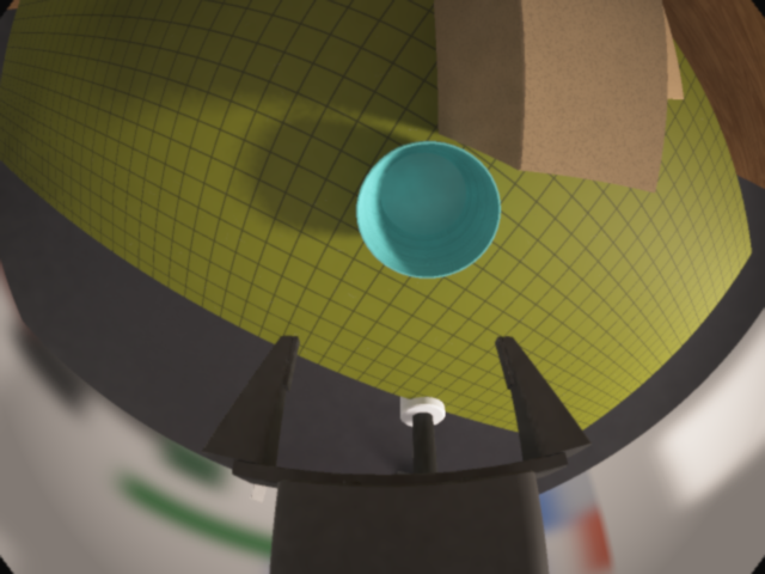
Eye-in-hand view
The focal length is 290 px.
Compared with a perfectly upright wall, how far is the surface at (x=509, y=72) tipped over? around 0°
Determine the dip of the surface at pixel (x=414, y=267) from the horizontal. around 86°
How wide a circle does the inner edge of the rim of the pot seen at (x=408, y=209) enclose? around 5 inches
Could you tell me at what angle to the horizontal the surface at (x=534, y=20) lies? around 0°
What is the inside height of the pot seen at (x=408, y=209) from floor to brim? around 3 inches
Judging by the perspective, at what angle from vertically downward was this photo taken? around 33°
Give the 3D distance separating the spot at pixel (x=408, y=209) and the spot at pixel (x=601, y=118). around 10 inches
